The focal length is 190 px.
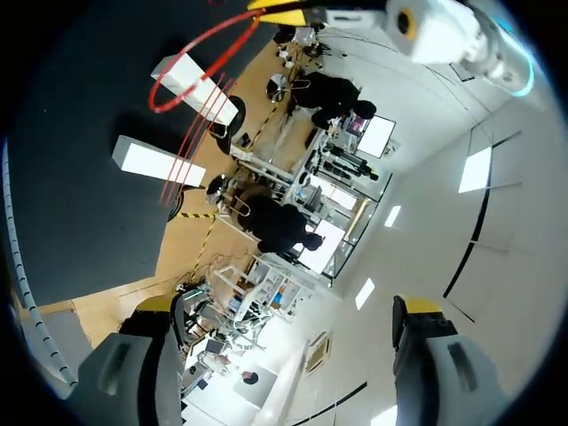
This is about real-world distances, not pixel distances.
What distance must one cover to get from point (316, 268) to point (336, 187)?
13.317 feet

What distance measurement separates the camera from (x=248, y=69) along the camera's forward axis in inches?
52.81

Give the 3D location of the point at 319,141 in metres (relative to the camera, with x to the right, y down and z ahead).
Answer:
(0.337, -0.817, 1.891)

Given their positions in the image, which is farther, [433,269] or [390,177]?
[390,177]

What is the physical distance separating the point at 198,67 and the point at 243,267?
4.39 meters

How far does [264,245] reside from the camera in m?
1.78

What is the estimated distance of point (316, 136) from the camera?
186.1 cm

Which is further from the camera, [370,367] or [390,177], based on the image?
[390,177]

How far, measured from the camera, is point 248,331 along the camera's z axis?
2.53 meters

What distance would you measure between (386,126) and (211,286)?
152.18 inches

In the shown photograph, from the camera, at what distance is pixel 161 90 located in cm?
31.9

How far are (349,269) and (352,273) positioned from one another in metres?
0.43

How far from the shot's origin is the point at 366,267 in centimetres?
420.8

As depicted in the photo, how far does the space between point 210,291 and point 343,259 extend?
4208 mm

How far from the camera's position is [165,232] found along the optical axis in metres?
1.56

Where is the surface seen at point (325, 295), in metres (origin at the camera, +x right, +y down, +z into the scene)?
(0.964, 2.058, 4.582)

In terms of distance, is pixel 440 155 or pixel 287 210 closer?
pixel 287 210

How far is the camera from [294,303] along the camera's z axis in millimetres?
4571

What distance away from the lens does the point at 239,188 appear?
2.24m

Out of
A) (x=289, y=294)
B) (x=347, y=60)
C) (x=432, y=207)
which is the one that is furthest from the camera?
(x=289, y=294)

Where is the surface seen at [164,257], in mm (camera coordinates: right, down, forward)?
(-1349, 442, 1678)

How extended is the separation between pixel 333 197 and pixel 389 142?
252.7 cm

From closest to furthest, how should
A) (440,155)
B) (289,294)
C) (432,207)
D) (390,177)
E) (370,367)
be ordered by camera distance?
(370,367)
(432,207)
(440,155)
(289,294)
(390,177)
